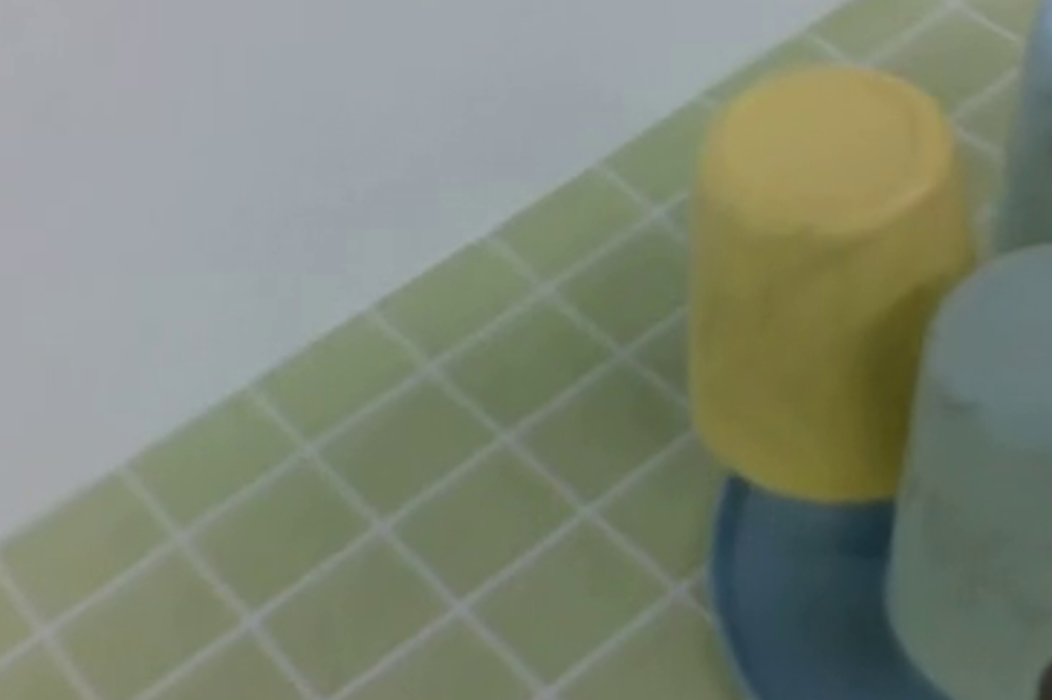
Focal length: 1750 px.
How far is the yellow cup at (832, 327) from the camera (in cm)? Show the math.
Physical size: about 10.2 cm
Endpoints: (832, 67), (832, 498)
Size in the image = 498 - 67 = 431 px
Depth = focal length * physical size / size in the image = 1750 * 10.2 / 431 = 41.4 cm
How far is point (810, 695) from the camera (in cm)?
43.1
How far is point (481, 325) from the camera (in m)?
0.554
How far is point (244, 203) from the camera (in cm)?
50.4
